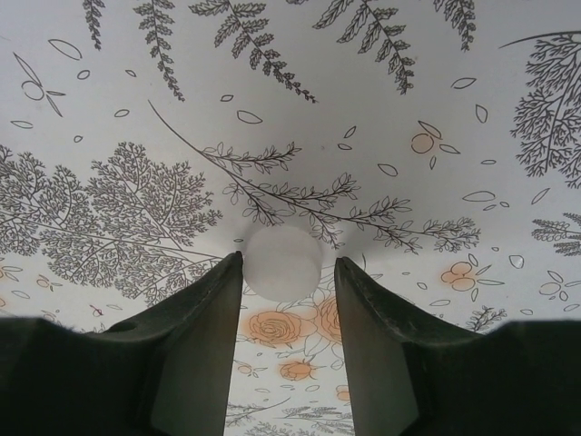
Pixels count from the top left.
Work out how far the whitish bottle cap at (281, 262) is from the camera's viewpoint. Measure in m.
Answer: 0.135 m
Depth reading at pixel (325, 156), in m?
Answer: 0.125 m
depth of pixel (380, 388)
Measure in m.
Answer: 0.069 m
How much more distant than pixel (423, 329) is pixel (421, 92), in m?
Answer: 0.038 m
